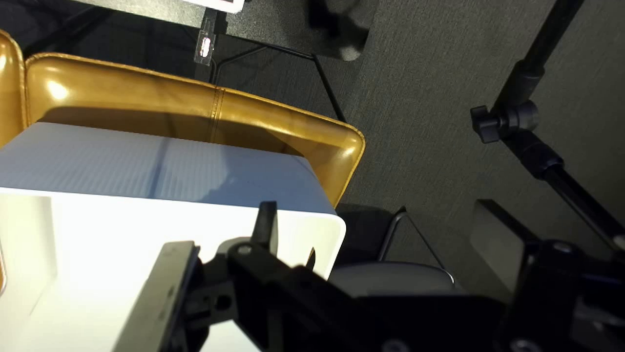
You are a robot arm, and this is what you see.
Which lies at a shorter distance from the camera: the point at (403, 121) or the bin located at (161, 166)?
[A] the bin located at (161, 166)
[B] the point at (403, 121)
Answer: A
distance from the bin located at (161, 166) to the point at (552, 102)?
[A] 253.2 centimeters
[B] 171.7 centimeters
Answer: B
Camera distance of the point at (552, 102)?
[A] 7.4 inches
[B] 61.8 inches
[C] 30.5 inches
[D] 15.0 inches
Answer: B
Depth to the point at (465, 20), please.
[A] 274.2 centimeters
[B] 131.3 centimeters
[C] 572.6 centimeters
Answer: B
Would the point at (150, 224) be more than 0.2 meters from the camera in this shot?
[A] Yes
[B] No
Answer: A
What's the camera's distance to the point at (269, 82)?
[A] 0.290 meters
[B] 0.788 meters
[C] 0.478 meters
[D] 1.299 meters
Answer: D
